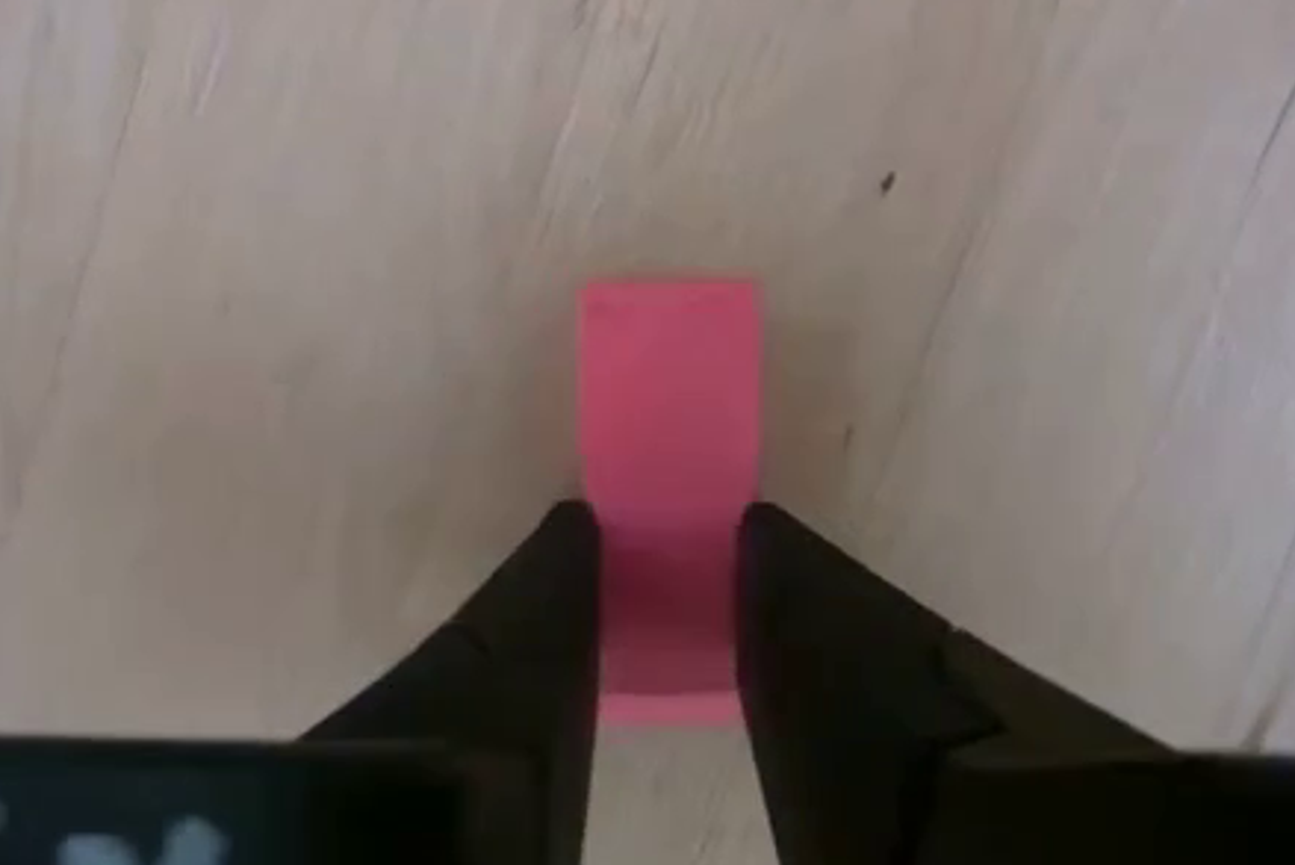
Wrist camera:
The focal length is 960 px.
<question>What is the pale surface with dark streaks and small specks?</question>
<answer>A wooden surface</answer>
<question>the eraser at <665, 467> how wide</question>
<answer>About 0.6 inches.</answer>
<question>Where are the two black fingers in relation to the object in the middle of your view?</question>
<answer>The black fingers are on either side of the object, one to its left and one to its right.</answer>
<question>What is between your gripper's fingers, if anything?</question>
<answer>A pink block-like object</answer>
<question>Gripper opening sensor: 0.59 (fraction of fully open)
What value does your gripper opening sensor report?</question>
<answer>Your gripper opening sensor reads 0.59 of fully open.</answer>
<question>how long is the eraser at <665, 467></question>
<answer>About 1.7 inches.</answer>
